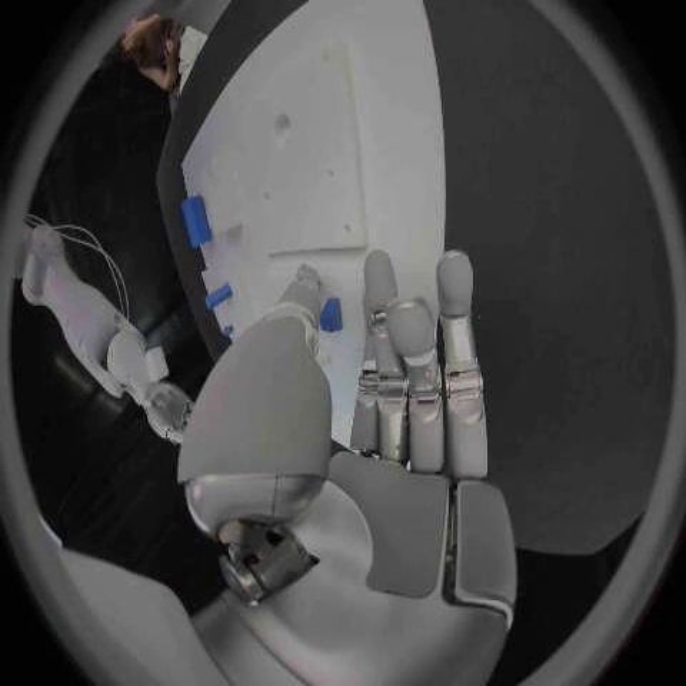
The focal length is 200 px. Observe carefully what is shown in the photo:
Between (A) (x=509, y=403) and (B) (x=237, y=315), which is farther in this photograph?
(B) (x=237, y=315)

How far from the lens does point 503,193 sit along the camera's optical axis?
0.069 m

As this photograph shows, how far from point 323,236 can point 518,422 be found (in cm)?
19.1

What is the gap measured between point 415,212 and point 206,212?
0.288 metres

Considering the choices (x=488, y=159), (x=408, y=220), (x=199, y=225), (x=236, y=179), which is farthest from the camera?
(x=199, y=225)

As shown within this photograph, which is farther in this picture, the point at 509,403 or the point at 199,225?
the point at 199,225

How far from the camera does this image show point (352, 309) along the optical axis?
14.9 cm

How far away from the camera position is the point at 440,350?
0.130 meters

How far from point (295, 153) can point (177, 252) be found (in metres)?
0.536

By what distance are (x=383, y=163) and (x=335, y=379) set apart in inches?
6.68

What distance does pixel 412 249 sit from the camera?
0.110 m

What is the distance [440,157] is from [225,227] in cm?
20.6

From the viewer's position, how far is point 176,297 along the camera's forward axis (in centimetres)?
80.8

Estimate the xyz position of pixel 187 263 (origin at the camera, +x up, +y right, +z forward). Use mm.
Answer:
(160, -399, 377)

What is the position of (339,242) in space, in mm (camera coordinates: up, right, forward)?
(55, -5, 126)

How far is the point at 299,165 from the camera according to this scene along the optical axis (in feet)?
0.373

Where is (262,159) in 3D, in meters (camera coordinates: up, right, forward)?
(0.125, -0.072, 0.128)

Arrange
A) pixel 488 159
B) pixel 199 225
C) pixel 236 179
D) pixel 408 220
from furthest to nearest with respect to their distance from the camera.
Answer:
pixel 199 225, pixel 236 179, pixel 408 220, pixel 488 159

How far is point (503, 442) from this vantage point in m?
0.131

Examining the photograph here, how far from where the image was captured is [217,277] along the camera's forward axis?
256 millimetres

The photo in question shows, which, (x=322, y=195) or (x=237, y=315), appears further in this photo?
(x=237, y=315)

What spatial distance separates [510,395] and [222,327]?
43.5cm

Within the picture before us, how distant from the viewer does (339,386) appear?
0.708ft
